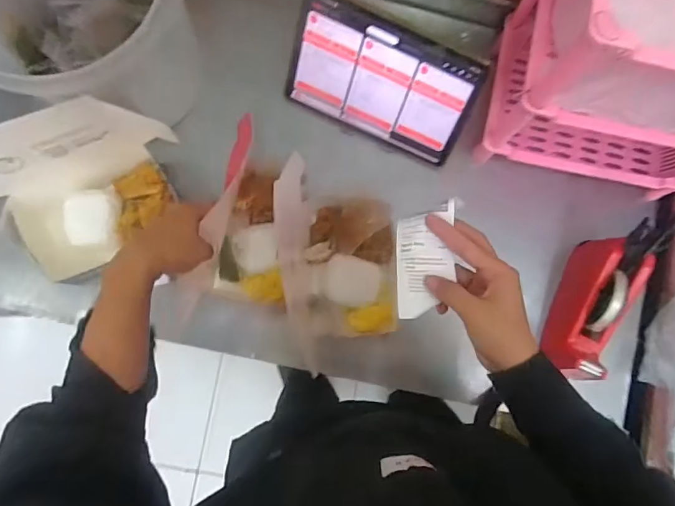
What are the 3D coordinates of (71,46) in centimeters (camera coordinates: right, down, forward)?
(-35.4, -27.5, 69.6)

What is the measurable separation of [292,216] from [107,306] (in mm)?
239

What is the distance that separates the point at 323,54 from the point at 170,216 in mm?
324

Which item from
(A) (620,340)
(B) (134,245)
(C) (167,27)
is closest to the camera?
(B) (134,245)

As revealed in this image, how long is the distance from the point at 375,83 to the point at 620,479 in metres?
0.538

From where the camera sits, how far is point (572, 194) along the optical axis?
71.0cm

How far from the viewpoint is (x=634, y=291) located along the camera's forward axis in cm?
60.7

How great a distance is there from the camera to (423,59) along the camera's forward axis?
621 mm

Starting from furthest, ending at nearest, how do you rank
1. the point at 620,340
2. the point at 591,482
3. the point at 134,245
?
1. the point at 620,340
2. the point at 134,245
3. the point at 591,482

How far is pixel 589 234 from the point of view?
72.4cm

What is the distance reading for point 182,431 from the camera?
140.0cm

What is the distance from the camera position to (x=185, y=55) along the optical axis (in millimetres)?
657

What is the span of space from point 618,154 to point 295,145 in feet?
1.609

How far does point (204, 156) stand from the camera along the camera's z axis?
2.649ft

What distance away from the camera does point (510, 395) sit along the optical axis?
42.1cm

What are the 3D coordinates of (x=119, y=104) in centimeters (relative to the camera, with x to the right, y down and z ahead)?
(-25.1, -17.2, 59.7)

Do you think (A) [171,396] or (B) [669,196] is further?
(A) [171,396]

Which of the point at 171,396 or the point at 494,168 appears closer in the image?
the point at 494,168

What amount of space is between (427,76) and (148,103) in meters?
0.353

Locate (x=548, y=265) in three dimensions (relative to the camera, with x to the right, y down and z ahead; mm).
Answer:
(337, 21, 743)

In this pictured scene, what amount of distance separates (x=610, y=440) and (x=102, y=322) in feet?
1.465

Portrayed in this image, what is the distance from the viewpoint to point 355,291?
26.13 inches

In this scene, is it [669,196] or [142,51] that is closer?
[142,51]
